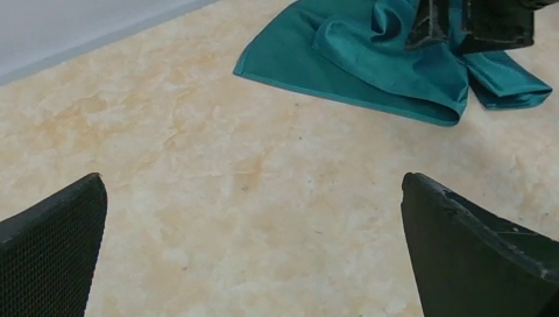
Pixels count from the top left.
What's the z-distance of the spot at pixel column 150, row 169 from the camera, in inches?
20.2 in.
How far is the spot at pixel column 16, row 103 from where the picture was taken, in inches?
21.5 in.
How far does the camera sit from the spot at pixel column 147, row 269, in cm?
45.5 cm.
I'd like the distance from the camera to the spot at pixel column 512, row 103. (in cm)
60.6 cm.
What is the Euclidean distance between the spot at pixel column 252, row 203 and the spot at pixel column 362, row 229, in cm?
11.0 cm.
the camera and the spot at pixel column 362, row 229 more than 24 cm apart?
Yes.
